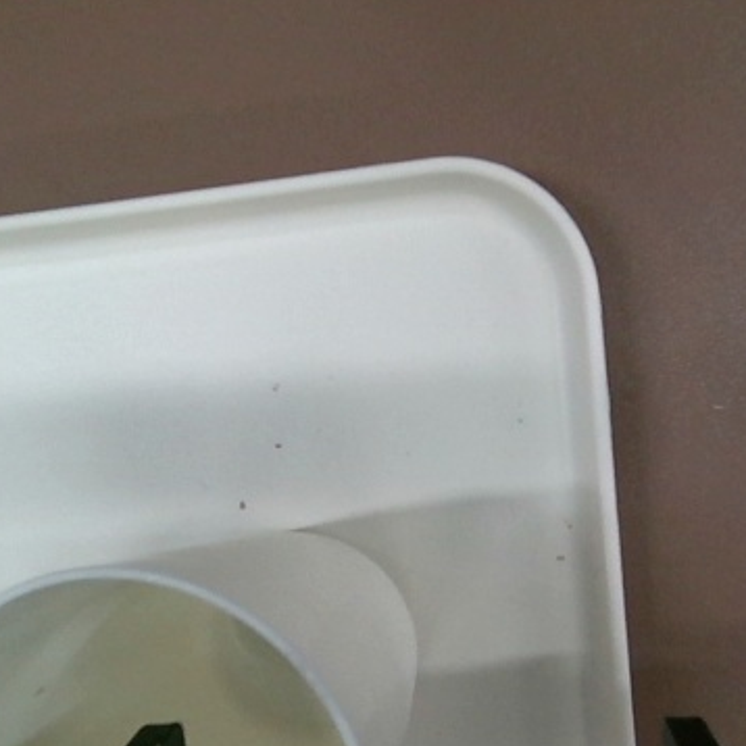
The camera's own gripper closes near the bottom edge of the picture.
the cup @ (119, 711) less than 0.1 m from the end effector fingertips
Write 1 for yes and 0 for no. 1
